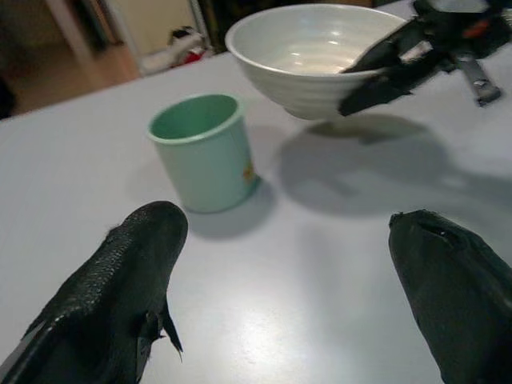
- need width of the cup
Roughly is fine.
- 7 centimetres
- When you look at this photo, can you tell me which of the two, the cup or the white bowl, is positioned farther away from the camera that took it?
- the white bowl
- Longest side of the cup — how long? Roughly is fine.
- 11 centimetres
